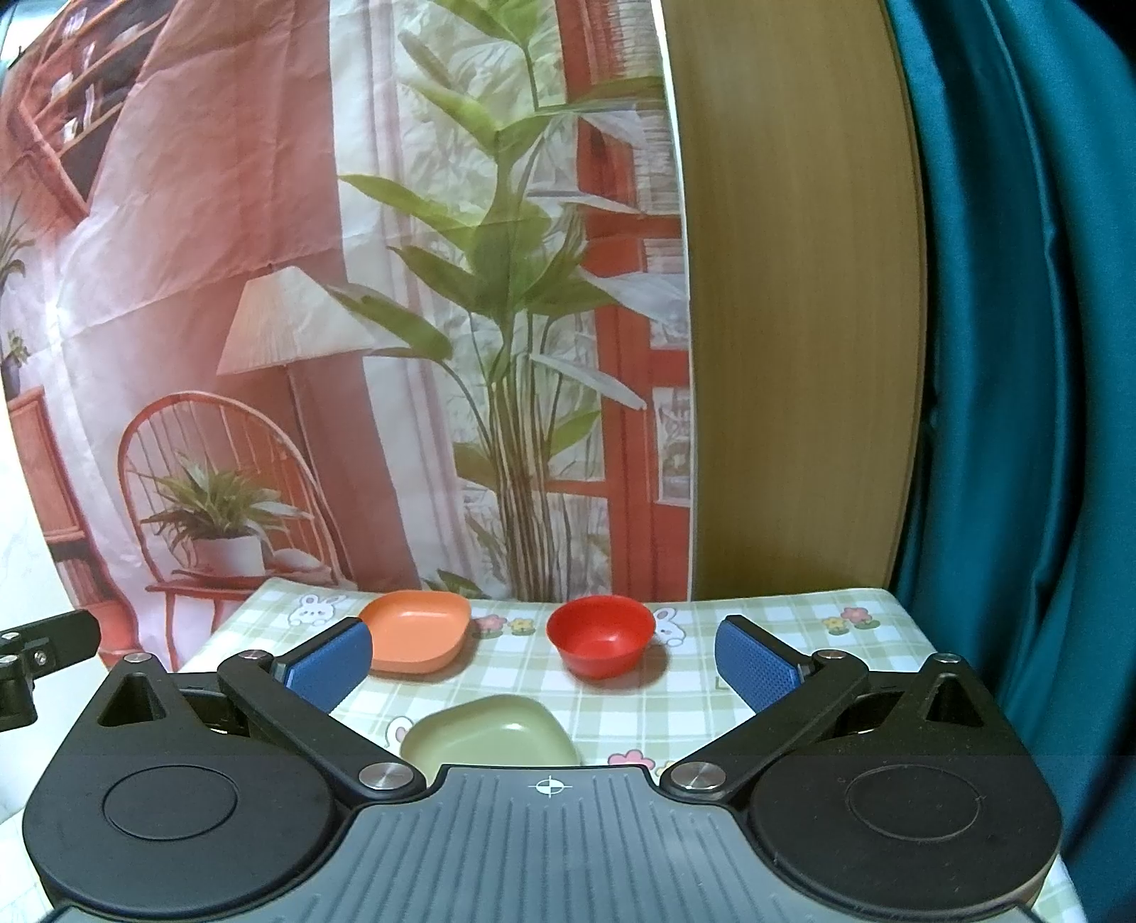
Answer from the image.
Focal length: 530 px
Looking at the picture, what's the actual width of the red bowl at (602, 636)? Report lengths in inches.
4 in
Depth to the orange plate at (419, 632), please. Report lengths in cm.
64 cm
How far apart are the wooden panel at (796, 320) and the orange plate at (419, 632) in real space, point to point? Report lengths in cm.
61 cm
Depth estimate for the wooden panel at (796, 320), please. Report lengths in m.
0.57 m
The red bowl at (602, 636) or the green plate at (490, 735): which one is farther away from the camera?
The red bowl
